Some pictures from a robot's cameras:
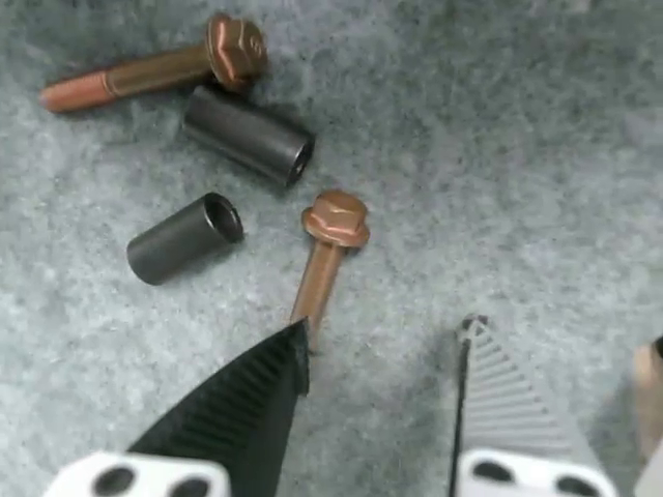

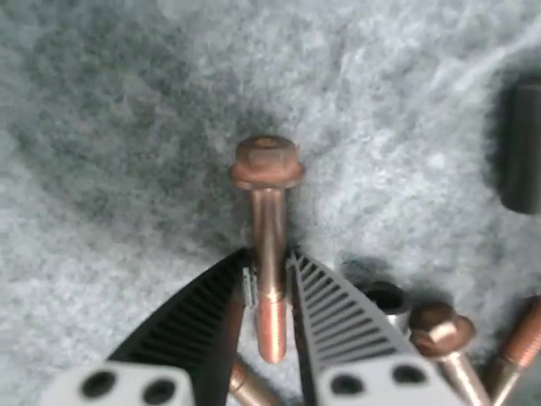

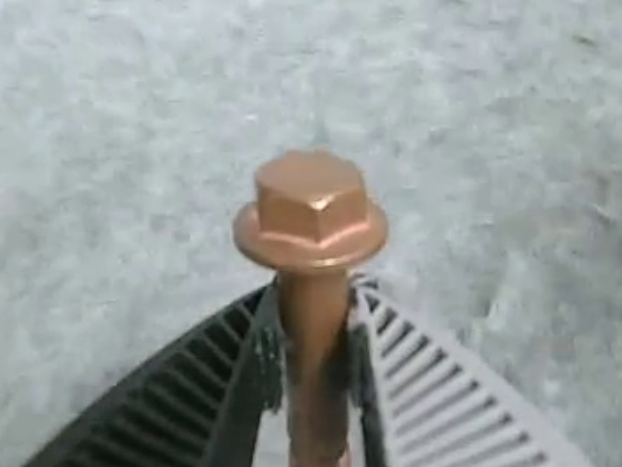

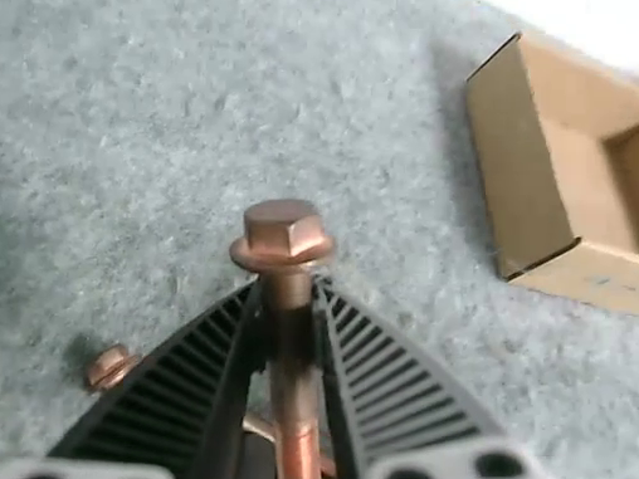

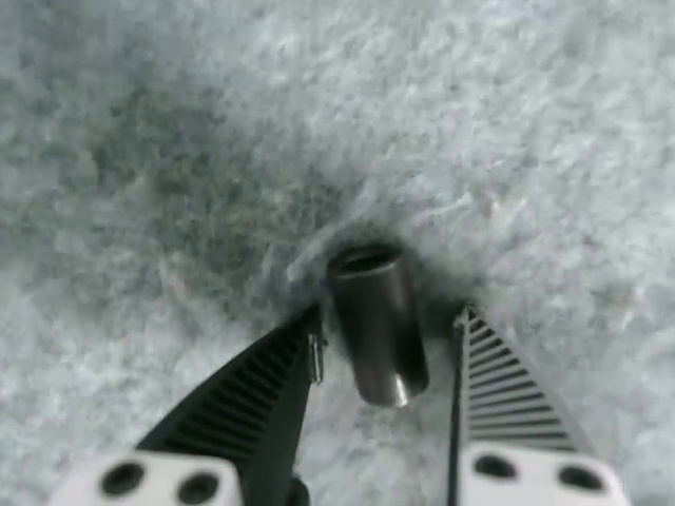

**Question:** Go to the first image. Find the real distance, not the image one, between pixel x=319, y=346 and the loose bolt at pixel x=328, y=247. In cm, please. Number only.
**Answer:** 4.4

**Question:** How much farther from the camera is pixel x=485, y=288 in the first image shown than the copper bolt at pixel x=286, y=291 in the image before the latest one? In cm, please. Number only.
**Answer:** 2.4

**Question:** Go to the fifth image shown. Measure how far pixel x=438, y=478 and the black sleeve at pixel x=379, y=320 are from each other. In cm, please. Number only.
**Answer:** 5.2

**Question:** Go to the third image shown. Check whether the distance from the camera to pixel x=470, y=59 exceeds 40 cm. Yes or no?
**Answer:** no

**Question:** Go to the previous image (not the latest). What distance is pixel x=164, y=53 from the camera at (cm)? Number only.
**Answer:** 27.3

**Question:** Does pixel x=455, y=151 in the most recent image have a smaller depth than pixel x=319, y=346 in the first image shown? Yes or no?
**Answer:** yes

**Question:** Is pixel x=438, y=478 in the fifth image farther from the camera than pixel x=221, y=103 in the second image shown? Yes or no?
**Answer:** yes

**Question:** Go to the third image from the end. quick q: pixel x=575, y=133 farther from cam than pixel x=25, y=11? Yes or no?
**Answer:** no

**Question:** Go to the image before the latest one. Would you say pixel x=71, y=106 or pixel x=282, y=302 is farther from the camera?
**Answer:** pixel x=71, y=106

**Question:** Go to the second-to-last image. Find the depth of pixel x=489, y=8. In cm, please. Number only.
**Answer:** 45.5

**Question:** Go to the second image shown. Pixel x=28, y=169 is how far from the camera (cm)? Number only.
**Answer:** 10.3

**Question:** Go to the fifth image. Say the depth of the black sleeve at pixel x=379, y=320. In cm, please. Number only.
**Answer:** 10.1

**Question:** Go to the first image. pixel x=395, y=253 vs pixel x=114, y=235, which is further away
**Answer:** pixel x=114, y=235

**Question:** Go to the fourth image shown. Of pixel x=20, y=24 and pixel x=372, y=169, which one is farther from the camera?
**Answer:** pixel x=372, y=169

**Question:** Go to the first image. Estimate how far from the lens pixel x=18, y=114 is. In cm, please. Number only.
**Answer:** 16.0

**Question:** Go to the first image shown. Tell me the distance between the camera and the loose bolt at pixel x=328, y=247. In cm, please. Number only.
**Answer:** 13.7

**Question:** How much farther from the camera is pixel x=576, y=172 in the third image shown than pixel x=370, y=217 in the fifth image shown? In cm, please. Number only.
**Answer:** 15.0

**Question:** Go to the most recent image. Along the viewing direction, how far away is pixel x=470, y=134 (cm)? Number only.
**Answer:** 10.0

